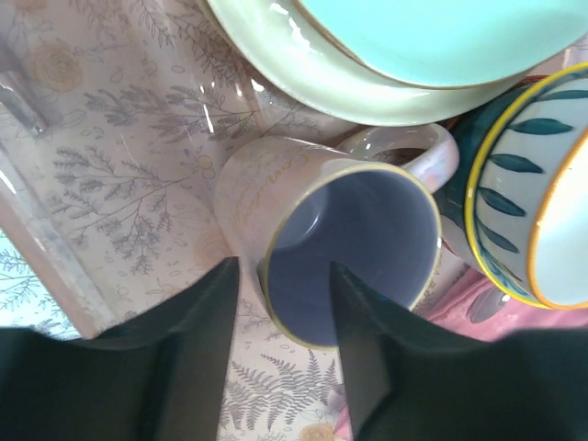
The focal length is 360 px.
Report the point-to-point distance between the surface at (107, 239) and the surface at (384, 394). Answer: Around 248 millimetres
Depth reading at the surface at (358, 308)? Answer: Around 94 millimetres
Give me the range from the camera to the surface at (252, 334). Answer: Around 314 millimetres
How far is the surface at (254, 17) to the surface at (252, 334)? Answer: Around 243 millimetres
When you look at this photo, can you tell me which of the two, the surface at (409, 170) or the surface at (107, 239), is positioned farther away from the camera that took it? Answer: The surface at (107, 239)
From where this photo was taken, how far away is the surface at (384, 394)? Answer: Around 69 millimetres
